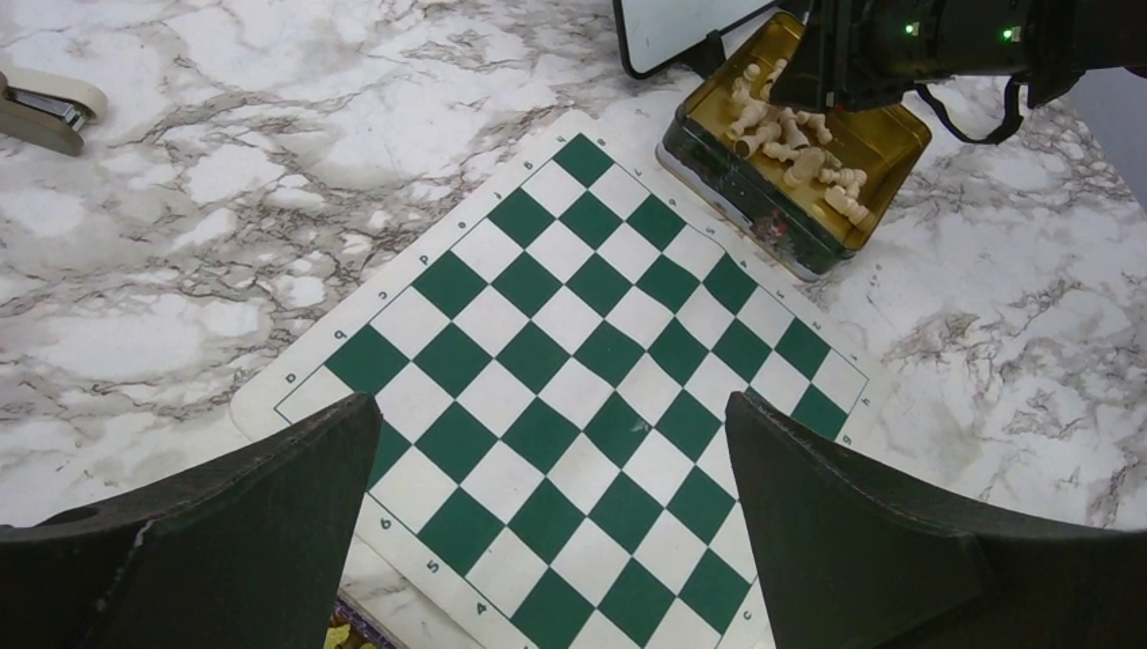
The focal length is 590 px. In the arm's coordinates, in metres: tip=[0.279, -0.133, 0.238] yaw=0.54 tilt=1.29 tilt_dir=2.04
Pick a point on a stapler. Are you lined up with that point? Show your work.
Stapler: at (48, 102)
Going straight down, the gripper lands at: (477, 507)
Gap right in the picture ~ -0.270 m
Gap up in the picture ~ 0.222 m
Picture right, in the arm's axes = (cos(yaw), sin(yaw)) = (cos(0.54), sin(0.54)) = (0.858, 0.514)
Picture up, in the arm's axes = (-sin(yaw), cos(yaw)) = (-0.514, 0.858)
Move = gap right * picture right + gap up * picture up = -0.270 * (0.858, 0.514) + 0.222 * (-0.514, 0.858) = (-0.346, 0.052) m
Target = tip + move = (0.279, -0.133) + (-0.346, 0.052) = (-0.067, -0.081) m
Distance to move = sqrt((-0.346)**2 + 0.052**2) = 0.350 m
Lined up (within 0.02 m)? 0.350 >= 0.02, so no
